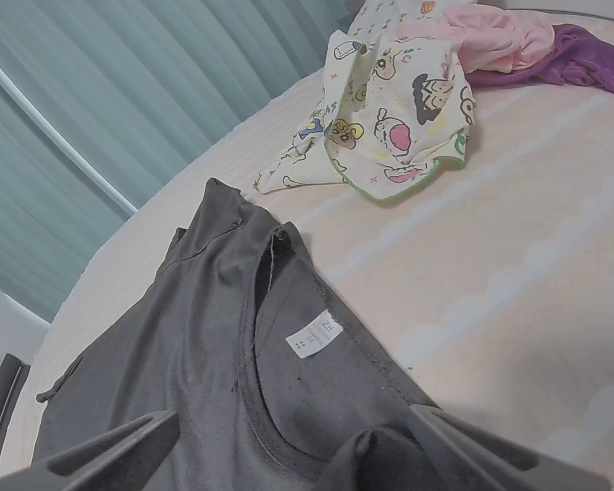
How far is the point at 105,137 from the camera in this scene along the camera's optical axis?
46.37 inches

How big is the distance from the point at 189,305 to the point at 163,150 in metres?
1.453

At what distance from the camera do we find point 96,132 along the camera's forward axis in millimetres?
1146

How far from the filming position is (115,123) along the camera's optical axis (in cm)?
116.3

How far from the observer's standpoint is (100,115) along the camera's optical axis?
43.59 inches

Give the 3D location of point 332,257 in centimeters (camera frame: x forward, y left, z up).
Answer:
(19.2, -2.0, -0.9)

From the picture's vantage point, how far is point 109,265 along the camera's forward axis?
701 mm

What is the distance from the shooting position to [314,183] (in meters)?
0.284

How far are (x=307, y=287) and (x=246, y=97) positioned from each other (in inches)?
58.02

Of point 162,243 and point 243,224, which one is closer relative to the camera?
point 243,224

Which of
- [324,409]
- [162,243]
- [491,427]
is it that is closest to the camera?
[491,427]

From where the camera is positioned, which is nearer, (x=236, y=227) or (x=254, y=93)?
(x=236, y=227)

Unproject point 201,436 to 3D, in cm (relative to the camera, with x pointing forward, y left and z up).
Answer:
(12.7, 6.7, -12.1)

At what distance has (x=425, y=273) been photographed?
0.145 m

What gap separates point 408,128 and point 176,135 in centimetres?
146.7

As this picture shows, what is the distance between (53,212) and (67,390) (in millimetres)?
1701

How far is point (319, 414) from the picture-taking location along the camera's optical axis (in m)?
0.112

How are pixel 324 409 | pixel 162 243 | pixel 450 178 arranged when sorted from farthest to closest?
pixel 162 243
pixel 450 178
pixel 324 409

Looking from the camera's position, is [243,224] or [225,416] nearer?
[225,416]

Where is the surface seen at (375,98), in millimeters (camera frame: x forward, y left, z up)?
(243, -70, 148)

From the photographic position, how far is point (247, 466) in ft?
0.341

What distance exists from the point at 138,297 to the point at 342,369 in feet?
1.206

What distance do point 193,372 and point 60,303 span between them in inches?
99.19
